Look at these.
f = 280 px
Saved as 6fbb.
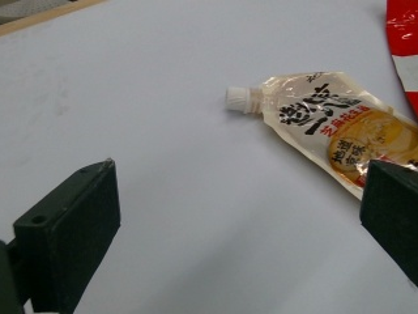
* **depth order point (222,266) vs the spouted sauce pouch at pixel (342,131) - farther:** The spouted sauce pouch at pixel (342,131)
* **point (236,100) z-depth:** 0.214 m
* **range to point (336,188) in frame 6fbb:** 0.177 m
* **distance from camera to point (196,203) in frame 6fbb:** 0.177 m
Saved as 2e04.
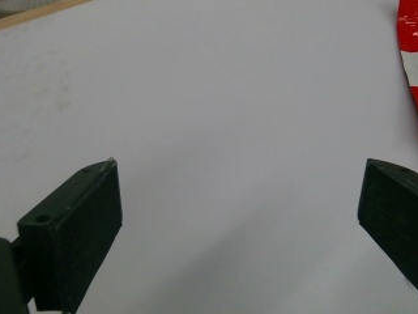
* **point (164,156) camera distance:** 0.196 m
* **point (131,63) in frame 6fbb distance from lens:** 0.280 m
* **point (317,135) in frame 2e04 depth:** 0.200 m
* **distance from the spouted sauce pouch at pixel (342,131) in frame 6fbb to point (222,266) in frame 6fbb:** 0.115 m
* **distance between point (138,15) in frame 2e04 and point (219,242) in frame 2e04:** 0.292 m
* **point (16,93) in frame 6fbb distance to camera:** 0.260 m
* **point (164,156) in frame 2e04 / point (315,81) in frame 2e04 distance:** 0.142 m
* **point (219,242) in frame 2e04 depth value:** 0.156 m
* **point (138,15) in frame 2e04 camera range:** 0.333 m
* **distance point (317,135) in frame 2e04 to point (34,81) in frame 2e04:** 0.252 m
